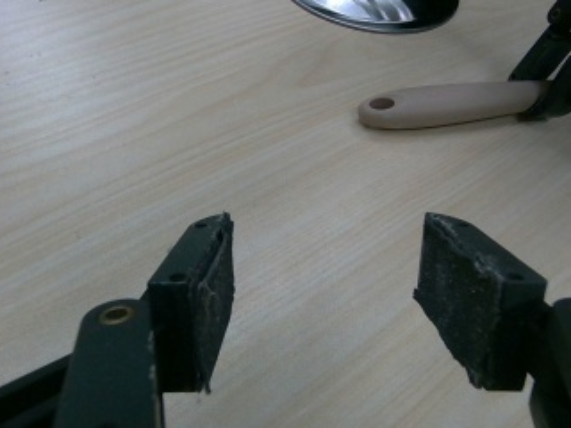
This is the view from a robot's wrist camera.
Comparing how far the spot at pixel (477,391) and the spot at pixel (336,61) are from the camera, the nearer is the spot at pixel (477,391).
From the lens, the spot at pixel (259,24) is about 0.256 m away.
From the viewpoint of this photo, the spot at pixel (190,373) is 0.072 m away.
